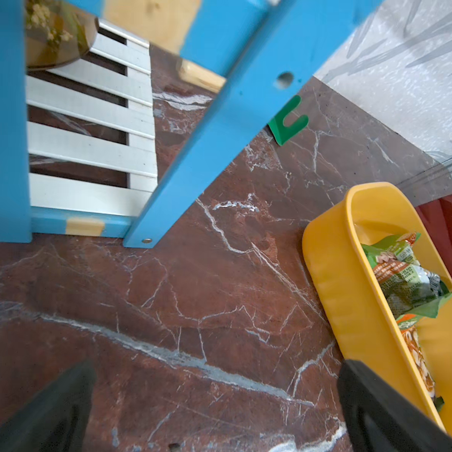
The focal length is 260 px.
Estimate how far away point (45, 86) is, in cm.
16.3
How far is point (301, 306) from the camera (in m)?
0.24
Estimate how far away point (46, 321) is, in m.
0.14
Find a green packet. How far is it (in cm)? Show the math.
Position in the image: (417, 293)
Edge pixels: (400, 234), (437, 315)
Span in pixels = √((437 − 400)² + (315 − 234)²) = 89 px
Actual span ≈ 8.9 cm
Distance = focal length × actual span / span in pixels = 260 × 8.9 / 89 = 26.0 cm
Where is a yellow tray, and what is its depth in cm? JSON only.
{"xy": [376, 213], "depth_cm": 31.8}
